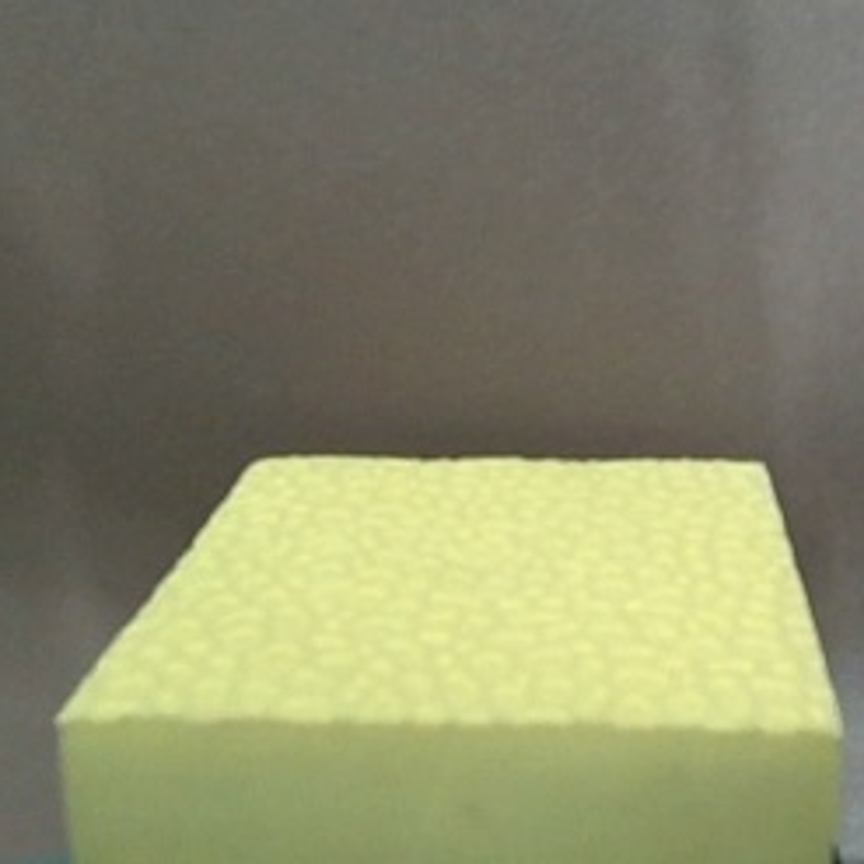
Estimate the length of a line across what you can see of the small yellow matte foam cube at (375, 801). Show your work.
Actual size ~ 5.9 cm
Edges: (68, 801), (837, 801)
Size in the image = 837 - 68 = 769 px
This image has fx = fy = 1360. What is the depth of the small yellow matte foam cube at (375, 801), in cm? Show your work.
Distance = focal length * actual size / size in the image = 1360 * 5.9 / 769 = 10.4 cm
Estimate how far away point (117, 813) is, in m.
0.103
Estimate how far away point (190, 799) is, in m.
0.103
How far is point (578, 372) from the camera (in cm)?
16.4
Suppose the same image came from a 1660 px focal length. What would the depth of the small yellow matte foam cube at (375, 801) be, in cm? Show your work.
Distance = focal length * actual size / size in the image = 1660 * 5.9 / 769 = 12.7 cm
